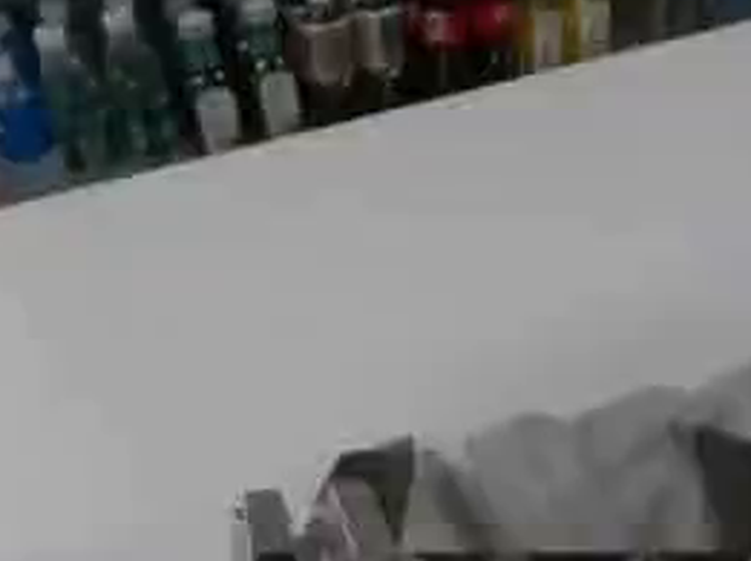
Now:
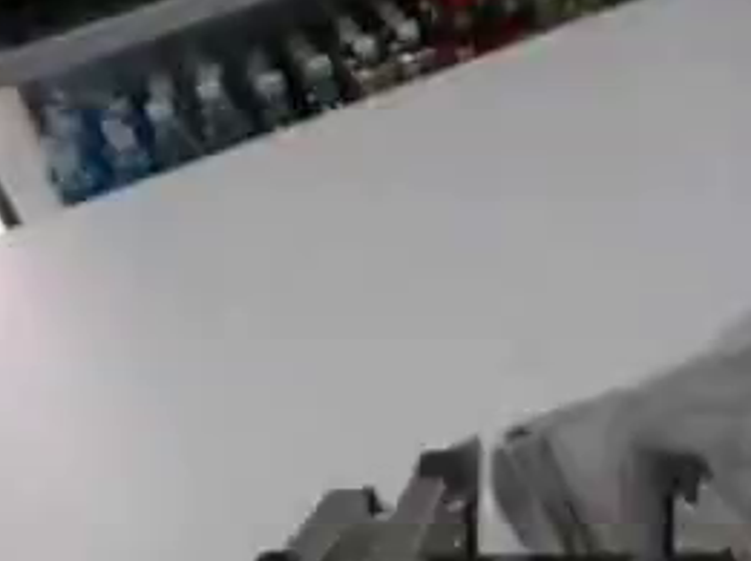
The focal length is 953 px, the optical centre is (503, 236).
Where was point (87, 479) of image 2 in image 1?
out of view
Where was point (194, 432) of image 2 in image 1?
out of view
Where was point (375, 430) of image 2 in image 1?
out of view
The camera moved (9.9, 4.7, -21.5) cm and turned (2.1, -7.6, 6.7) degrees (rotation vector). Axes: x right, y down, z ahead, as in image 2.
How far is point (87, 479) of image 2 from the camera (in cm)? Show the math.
Same point in image 1: out of view, so can't triangulate
Depth ≈ 35.7 cm
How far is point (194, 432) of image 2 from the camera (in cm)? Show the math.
Same point in image 1: out of view, so can't triangulate
Depth ≈ 36.6 cm
